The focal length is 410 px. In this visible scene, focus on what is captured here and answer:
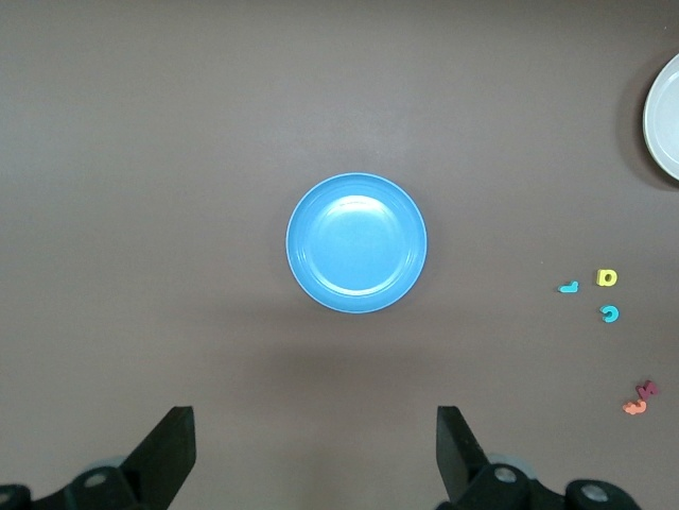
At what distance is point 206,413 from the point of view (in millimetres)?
627

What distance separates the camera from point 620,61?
0.56 metres

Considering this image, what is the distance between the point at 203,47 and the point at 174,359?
0.45 m

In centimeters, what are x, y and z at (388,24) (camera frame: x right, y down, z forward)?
(6.3, -32.0, 55.8)

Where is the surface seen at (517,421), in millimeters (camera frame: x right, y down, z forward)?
(266, 246, 622)

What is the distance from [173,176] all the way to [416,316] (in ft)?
1.33

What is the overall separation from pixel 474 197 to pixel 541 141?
4.71 inches

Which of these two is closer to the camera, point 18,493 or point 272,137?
point 18,493

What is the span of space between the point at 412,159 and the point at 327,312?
0.25 m

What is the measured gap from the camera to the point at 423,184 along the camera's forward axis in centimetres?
58.5

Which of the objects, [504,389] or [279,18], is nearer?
[279,18]

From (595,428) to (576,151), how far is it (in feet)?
1.37

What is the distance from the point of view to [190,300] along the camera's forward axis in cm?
60.7

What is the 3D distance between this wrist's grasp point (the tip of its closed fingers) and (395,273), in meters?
0.44

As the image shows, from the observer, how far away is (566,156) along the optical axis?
1.895ft

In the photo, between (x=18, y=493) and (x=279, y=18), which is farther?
(x=279, y=18)

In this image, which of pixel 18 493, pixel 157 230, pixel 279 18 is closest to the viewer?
pixel 18 493

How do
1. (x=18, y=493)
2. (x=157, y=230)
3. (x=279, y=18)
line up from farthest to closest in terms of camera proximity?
(x=157, y=230) > (x=279, y=18) > (x=18, y=493)

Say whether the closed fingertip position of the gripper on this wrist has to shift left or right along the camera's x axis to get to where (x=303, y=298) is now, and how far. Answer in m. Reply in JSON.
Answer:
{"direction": "left", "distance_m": 0.047}

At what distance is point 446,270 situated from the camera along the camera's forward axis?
0.60 m

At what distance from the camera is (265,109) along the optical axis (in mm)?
575

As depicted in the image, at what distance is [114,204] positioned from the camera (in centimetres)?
59.3

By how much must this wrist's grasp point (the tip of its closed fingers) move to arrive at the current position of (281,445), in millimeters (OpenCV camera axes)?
(-84, 224, 467)

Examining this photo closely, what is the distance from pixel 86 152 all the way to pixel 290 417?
1.604 feet

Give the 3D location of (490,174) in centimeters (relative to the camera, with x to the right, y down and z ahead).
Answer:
(21.0, -12.0, 58.2)

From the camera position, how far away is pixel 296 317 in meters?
0.61

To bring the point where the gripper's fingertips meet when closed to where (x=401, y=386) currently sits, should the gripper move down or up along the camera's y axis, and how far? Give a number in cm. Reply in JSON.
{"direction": "down", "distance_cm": 12.8}
